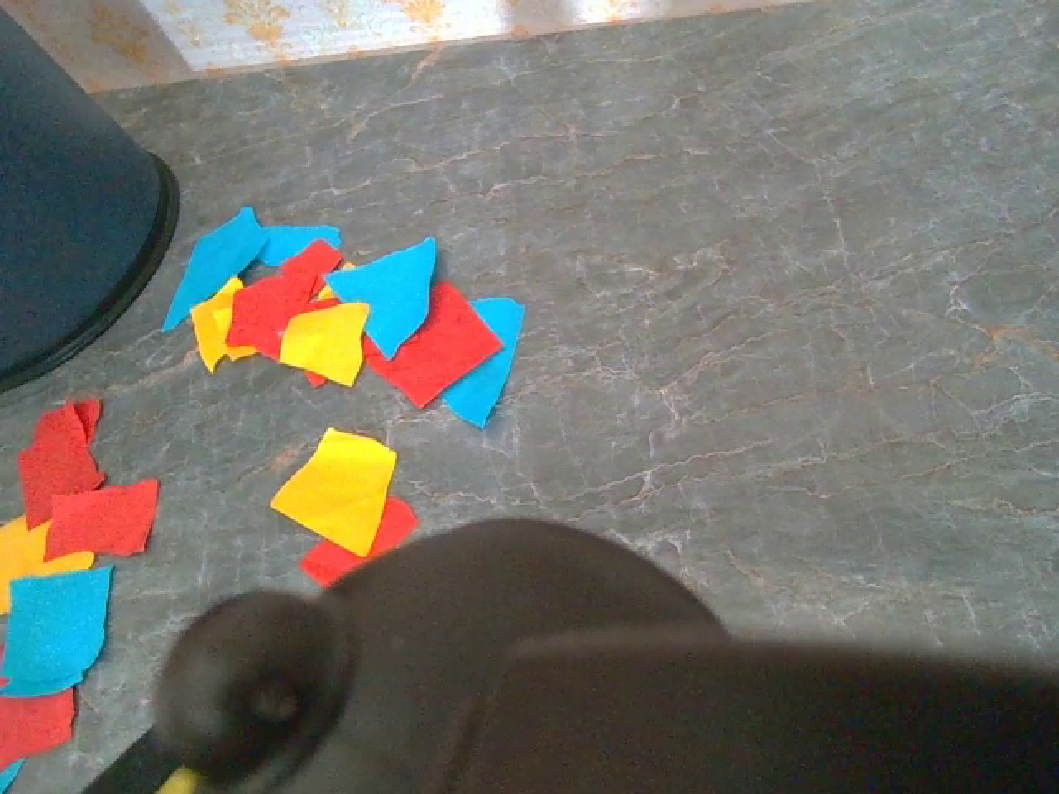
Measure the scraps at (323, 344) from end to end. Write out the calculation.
Actual span ≈ 4.3 cm
Opposite edges: (314, 371), (339, 304)
Span in the image = √((339 - 314)² + (371 - 304)²) = 72 px
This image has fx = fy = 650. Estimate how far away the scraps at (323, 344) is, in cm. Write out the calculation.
Distance = focal length · actual span / span in the image = 650 · 4.3 / 72 = 38.8 cm
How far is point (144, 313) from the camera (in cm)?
43.3
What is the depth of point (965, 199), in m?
0.329
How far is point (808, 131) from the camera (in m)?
0.373
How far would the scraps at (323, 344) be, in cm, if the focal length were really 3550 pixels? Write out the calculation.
Distance = focal length · actual span / span in the image = 3550 · 4.3 / 72 = 212.0 cm
